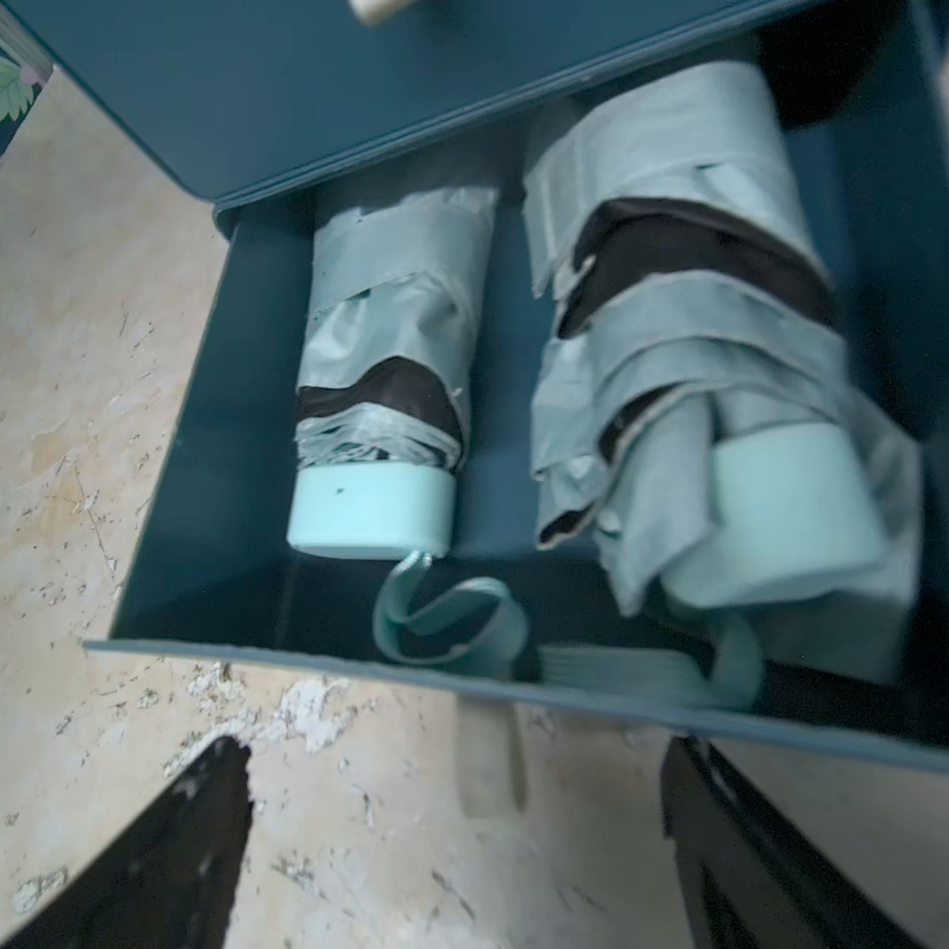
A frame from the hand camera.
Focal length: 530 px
1. From the wrist camera view, how far is the bulkier umbrella at (686, 330) from the fingertips?
(A) 86 millimeters (B) 46 millimeters
(A)
2. Estimate the distance between the fingertips and the slimmer umbrella at (390, 330).
(A) 108 millimeters (B) 52 millimeters (C) 225 millimeters (D) 25 millimeters
(A)
